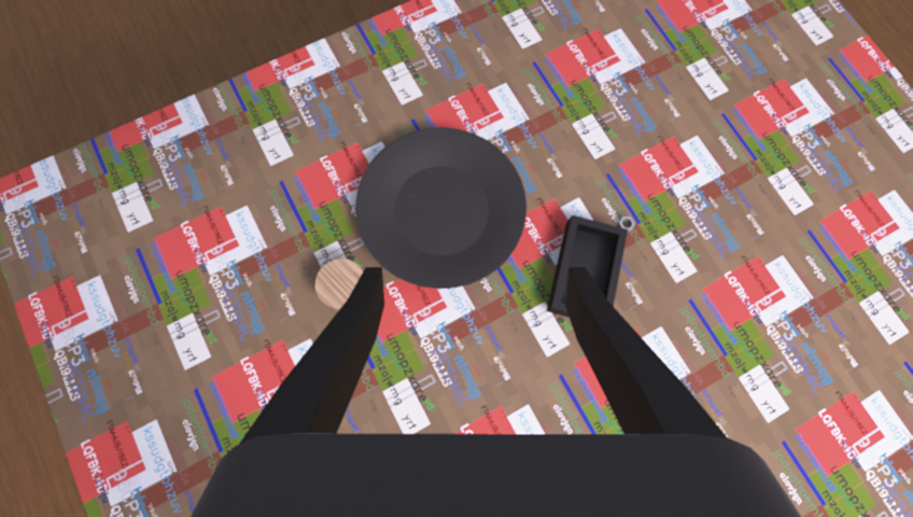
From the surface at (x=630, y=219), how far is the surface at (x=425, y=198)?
9.1 in
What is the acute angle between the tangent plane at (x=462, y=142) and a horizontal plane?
24 degrees
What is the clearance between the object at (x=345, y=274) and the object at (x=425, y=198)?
0.7 in
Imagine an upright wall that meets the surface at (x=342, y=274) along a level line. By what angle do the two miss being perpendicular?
0 degrees
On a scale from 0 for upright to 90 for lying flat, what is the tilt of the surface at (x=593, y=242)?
90 degrees
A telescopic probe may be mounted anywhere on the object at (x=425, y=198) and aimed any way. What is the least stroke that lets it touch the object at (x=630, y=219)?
4.2 in
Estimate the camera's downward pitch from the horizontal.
76 degrees
